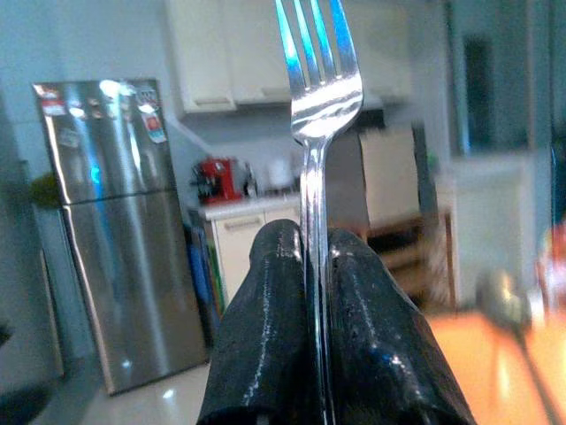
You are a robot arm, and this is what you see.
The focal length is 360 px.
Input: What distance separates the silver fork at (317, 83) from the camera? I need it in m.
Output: 0.115 m
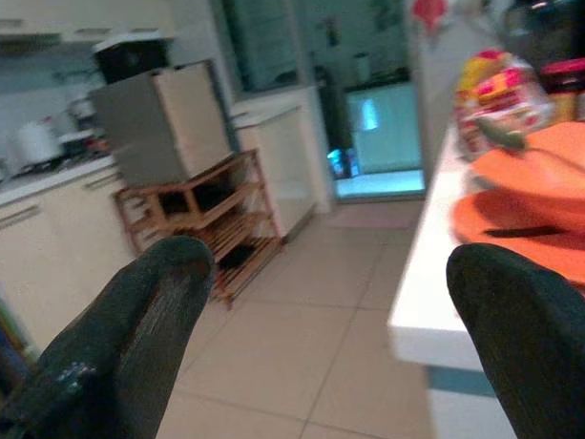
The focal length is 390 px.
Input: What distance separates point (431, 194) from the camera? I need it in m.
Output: 0.463 m
